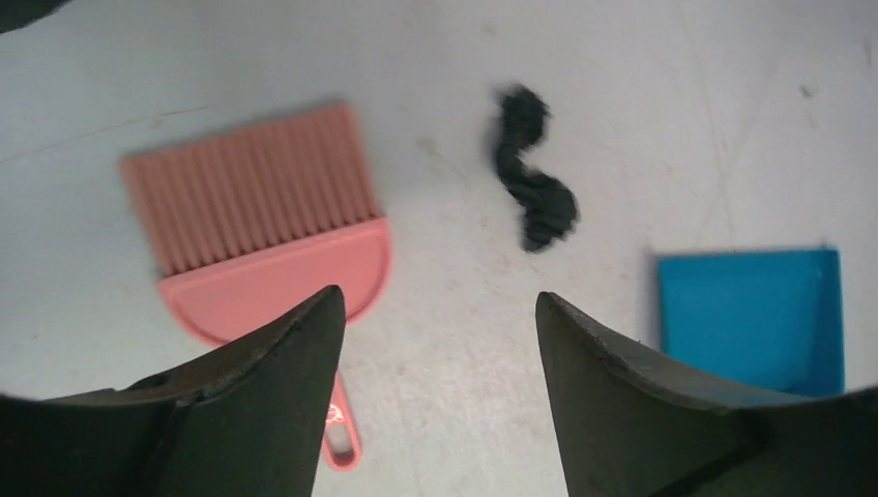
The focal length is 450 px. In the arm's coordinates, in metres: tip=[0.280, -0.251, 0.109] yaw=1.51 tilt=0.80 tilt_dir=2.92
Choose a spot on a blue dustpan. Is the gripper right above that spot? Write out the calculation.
Blue dustpan: pixel (751, 304)
Where the gripper would land: (409, 266)
Gap right in the image ≈ 0.216 m
Gap up in the image ≈ -0.030 m
Image right, in the arm's axes = (cos(yaw), sin(yaw)) = (cos(1.51), sin(1.51)) = (0.061, 0.998)
Image up, in the arm's axes = (-sin(yaw), cos(yaw)) = (-0.998, 0.061)
Move = gap right · image right + gap up · image up = 0.216 · (0.061, 0.998) + (-0.030) · (-0.998, 0.061) = (0.043, 0.214) m
New position = tip + move = (0.280, -0.251) + (0.043, 0.214) = (0.323, -0.037) m
Distance to move = √(0.043² + 0.214²) = 0.218 m
Lined up (within 0.02 m)? 0.218 ≥ 0.02, so no
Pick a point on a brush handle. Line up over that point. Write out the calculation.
Brush handle: pixel (343, 461)
Where the gripper would land: (409, 266)
Gap right in the image ≈ -0.039 m
Gap up in the image ≈ -0.112 m
Image right, in the arm's axes = (cos(yaw), sin(yaw)) = (cos(1.51), sin(1.51)) = (0.061, 0.998)
Image up, in the arm's axes = (-sin(yaw), cos(yaw)) = (-0.998, 0.061)
Move = gap right · image right + gap up · image up = -0.039 · (0.061, 0.998) + (-0.112) · (-0.998, 0.061) = (0.109, -0.046) m
New position = tip + move = (0.280, -0.251) + (0.109, -0.046) = (0.389, -0.297) m
Distance to move = √(0.109² + (-0.046)²) = 0.118 m
Lined up before moving (within 0.02 m)? 0.118 ≥ 0.02, so no
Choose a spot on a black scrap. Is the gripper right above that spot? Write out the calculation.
Black scrap: pixel (540, 194)
Where the gripper would land: (409, 266)
Gap right in the image ≈ 0.071 m
Gap up in the image ≈ 0.039 m
Image right, in the arm's axes = (cos(yaw), sin(yaw)) = (cos(1.51), sin(1.51)) = (0.061, 0.998)
Image up, in the arm's axes = (-sin(yaw), cos(yaw)) = (-0.998, 0.061)
Move = gap right · image right + gap up · image up = 0.071 · (0.061, 0.998) + 0.039 · (-0.998, 0.061) = (-0.035, 0.073) m
New position = tip + move = (0.280, -0.251) + (-0.035, 0.073) = (0.245, -0.178) m
Distance to move = √((-0.035)² + 0.073²) = 0.081 m
Lined up (within 0.02 m)? 0.081 ≥ 0.02, so no
